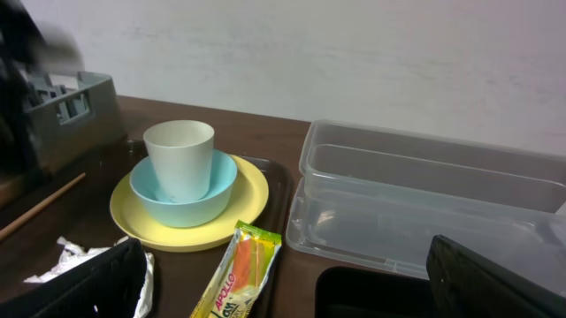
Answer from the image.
After mirroring the image left-to-right, is the round yellow plate seen at column 168, row 238 on the right or left side?
Options: left | right

right

Would the part of the light blue dish seen at column 173, row 215 survive a crop that discards the left half of the image?
Options: yes | no

no

